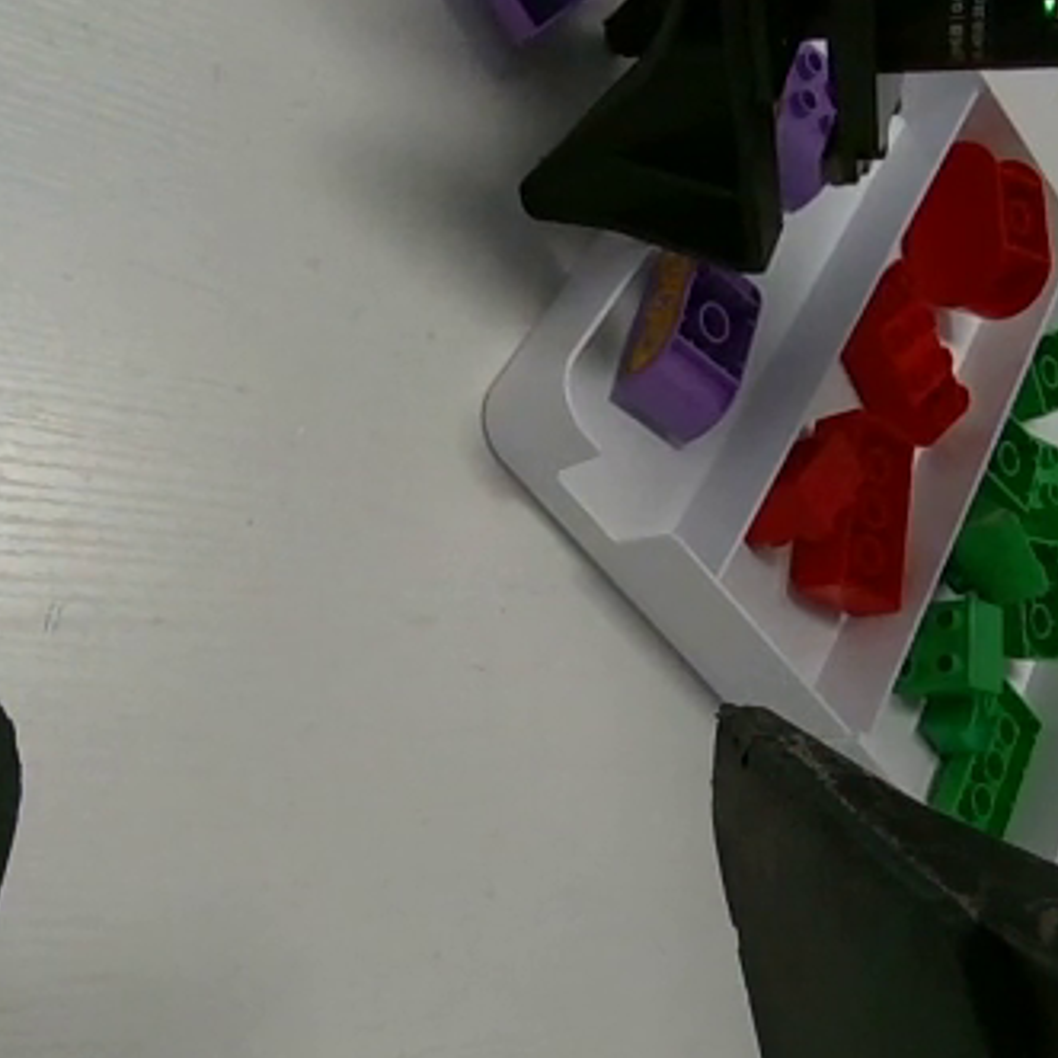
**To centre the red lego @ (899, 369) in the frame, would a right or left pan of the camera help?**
right

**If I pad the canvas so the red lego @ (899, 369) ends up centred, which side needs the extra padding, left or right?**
right

